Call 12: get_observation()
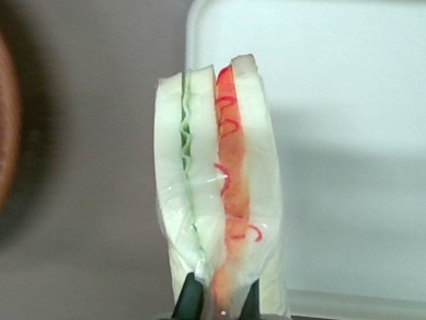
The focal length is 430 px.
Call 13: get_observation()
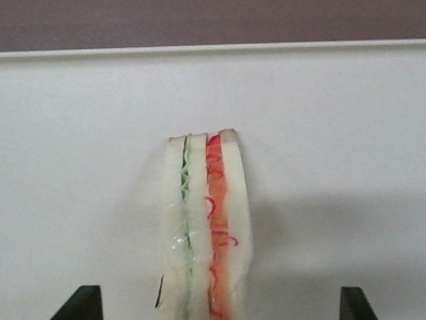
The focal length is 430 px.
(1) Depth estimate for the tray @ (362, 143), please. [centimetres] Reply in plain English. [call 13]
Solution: Depth: 29.0 centimetres.
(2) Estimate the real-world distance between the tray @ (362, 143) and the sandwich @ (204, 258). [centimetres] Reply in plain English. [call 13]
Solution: Approximately 14.3 centimetres.
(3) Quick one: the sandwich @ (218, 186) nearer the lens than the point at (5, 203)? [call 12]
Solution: yes
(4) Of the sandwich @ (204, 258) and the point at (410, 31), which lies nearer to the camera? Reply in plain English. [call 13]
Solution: Closer: the sandwich @ (204, 258)
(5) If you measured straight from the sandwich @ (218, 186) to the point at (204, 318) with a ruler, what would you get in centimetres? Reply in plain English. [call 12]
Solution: About 4.3 centimetres apart.
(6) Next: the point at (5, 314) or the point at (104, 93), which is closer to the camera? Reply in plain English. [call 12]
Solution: The point at (104, 93) is nearer the lens.
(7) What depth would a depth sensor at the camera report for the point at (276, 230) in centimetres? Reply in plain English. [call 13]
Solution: Depth: 29.4 centimetres.
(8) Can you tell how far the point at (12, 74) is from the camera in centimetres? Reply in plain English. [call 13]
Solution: It's about 29.0 centimetres away.
